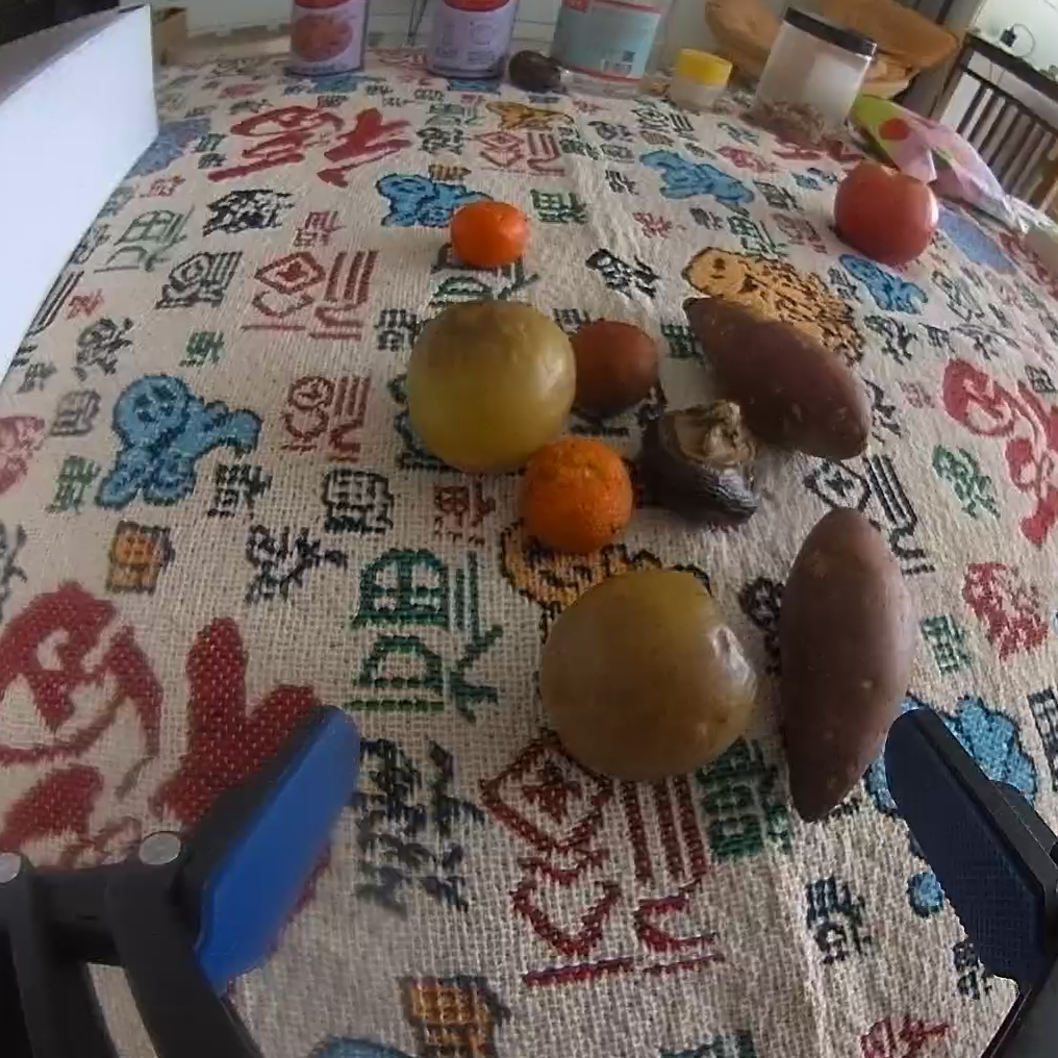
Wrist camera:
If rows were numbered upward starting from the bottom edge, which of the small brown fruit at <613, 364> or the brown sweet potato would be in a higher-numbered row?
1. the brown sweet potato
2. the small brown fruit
2.

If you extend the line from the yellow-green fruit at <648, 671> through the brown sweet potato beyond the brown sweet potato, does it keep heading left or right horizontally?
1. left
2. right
2.

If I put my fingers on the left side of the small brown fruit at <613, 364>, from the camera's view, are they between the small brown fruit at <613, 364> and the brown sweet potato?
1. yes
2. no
2.

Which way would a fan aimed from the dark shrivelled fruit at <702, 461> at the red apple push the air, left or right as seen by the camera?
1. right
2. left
1.

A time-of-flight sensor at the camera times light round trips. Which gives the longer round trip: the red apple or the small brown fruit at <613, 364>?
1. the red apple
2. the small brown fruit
1.

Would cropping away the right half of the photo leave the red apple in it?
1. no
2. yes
1.

